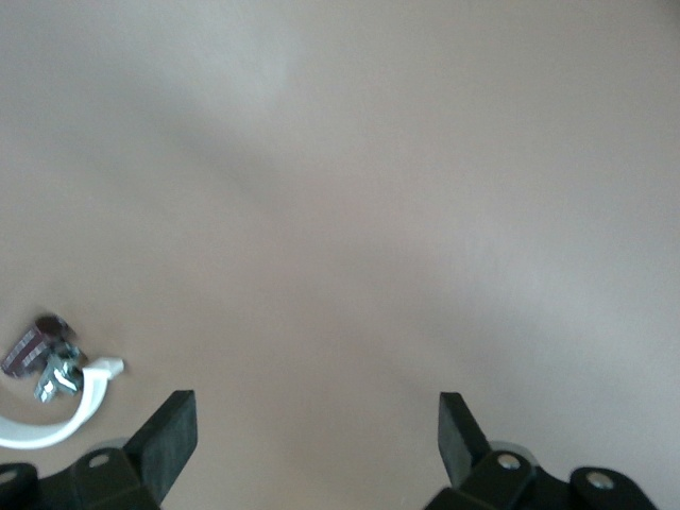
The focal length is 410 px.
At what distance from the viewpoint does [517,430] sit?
0.418 meters

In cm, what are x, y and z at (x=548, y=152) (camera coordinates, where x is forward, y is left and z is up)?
(35.9, -18.0, 9.4)

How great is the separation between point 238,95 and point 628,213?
36.2 cm

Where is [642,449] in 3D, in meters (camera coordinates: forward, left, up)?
(0.419, -0.307, -0.195)

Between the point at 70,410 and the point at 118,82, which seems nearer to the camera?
the point at 118,82

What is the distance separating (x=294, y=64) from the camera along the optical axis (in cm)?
34.8

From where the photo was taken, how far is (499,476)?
3.86 inches

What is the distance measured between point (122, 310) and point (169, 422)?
315mm

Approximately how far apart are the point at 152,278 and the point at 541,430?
1.365 feet

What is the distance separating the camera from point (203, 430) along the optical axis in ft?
1.397

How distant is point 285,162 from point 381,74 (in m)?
0.111

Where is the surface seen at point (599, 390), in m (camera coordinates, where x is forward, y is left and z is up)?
(0.407, -0.255, -0.130)

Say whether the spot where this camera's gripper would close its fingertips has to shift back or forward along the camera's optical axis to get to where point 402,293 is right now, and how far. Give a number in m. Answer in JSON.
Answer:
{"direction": "forward", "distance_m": 0.226}

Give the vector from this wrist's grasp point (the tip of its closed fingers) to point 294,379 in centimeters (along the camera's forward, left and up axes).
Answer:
(24.7, 3.8, -5.8)

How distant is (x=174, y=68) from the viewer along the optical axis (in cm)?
35.1

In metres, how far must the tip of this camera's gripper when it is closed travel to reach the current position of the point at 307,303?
0.232

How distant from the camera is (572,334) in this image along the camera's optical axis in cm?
39.4

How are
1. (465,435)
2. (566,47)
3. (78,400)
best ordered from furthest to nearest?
(78,400) > (566,47) > (465,435)

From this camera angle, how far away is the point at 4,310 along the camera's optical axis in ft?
1.320

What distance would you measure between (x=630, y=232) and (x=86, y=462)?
43.0 centimetres

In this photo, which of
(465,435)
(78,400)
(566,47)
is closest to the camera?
(465,435)

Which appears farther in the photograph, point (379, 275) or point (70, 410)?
point (70, 410)

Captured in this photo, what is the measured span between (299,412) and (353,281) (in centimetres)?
15.0

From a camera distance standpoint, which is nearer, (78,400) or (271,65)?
(271,65)

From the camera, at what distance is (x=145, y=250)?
386 mm

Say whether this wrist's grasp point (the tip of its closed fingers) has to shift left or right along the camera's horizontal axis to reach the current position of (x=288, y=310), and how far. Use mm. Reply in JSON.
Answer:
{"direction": "left", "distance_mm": 42}

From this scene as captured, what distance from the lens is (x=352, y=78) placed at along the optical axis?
0.350 meters
